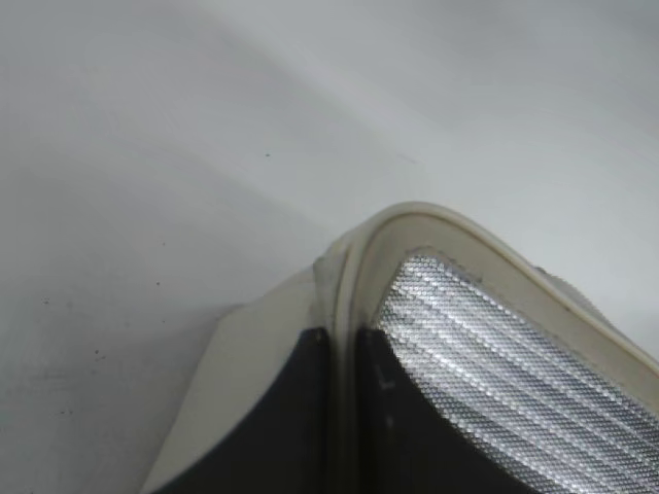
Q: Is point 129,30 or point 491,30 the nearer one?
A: point 129,30
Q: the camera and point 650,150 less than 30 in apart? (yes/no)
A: Yes.
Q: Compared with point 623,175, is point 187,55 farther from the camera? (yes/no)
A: No.
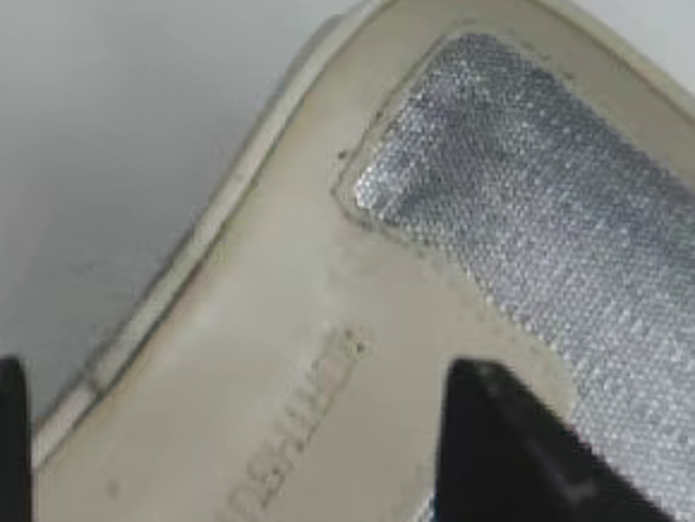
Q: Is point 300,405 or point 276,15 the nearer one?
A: point 300,405
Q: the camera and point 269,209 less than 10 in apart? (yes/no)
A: Yes.
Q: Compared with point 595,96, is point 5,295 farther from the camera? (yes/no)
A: Yes.
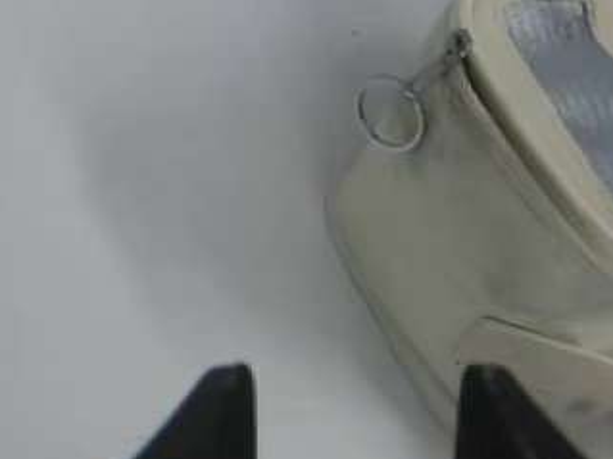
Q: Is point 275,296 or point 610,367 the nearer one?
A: point 610,367
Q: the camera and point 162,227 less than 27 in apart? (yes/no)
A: Yes.
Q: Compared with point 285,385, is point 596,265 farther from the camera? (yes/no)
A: No.
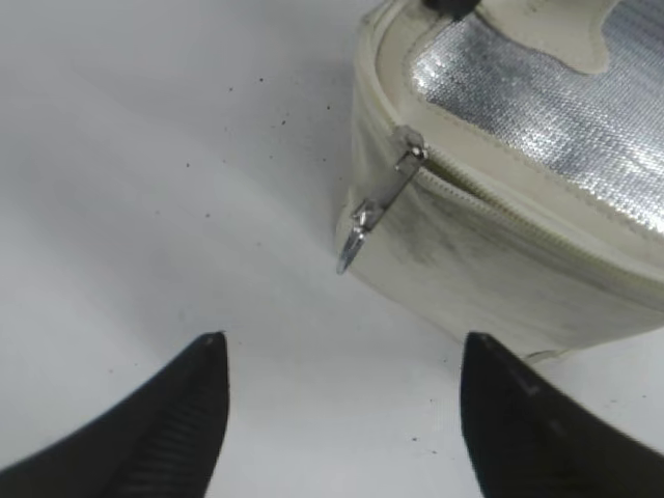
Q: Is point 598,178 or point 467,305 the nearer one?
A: point 598,178
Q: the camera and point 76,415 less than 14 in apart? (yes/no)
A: Yes.
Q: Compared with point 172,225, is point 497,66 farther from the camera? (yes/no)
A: No.
